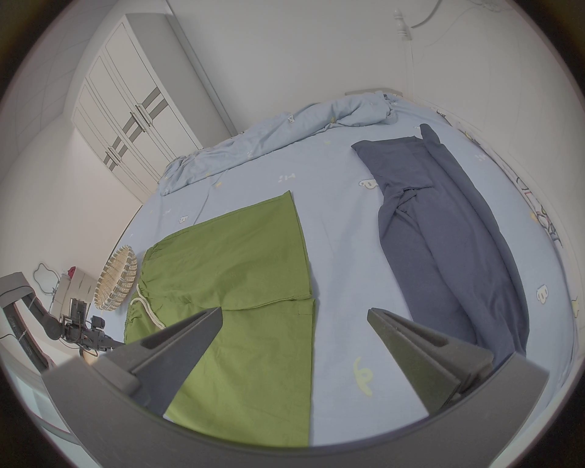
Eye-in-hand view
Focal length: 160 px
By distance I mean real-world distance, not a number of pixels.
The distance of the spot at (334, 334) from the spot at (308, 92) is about 165 cm.
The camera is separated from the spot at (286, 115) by 64 cm.
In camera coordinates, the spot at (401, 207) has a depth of 25 cm.
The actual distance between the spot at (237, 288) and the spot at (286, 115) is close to 76 cm.
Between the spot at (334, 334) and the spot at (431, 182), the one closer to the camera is the spot at (334, 334).
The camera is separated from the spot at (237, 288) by 25 cm.
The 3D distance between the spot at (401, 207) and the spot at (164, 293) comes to 51 cm.
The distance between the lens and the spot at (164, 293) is 27 cm.
